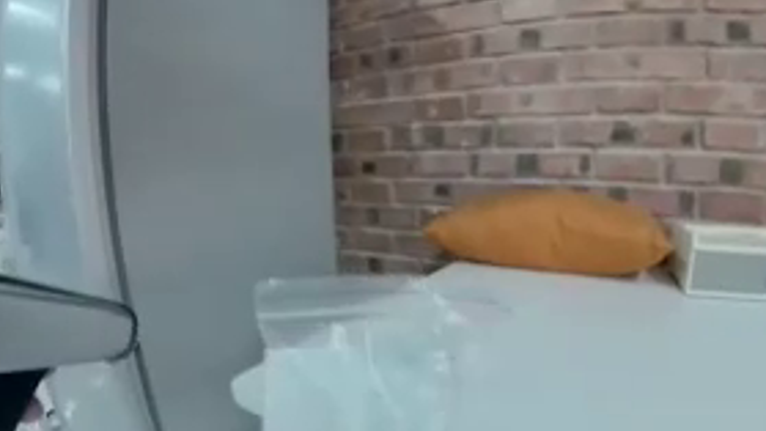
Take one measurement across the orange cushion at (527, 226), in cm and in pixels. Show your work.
Physical span: about 35.8 cm
Opposite edges: (438, 218), (668, 241)
Span in pixels = sqrt((668 - 438)^2 + (241 - 218)^2) = 231 px
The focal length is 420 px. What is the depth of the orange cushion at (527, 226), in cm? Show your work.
Depth = focal length * physical span / span in pixels = 420 * 35.8 / 231 = 65.1 cm
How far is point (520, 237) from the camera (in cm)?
64.6
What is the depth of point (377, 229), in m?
0.983
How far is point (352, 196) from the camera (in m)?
1.000
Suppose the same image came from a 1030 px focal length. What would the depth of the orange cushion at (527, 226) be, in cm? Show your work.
Depth = focal length * physical span / span in pixels = 1030 * 35.8 / 231 = 159.6 cm
